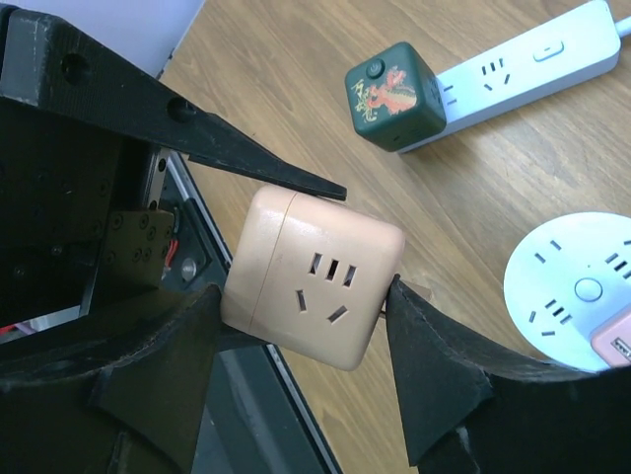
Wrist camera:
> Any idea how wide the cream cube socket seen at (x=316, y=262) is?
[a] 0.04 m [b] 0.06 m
[b]
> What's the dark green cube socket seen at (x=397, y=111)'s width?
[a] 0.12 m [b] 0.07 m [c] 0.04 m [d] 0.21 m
[b]
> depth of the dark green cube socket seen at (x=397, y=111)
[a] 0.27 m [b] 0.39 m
[a]
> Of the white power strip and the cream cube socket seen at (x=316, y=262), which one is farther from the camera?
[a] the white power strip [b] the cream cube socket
[a]
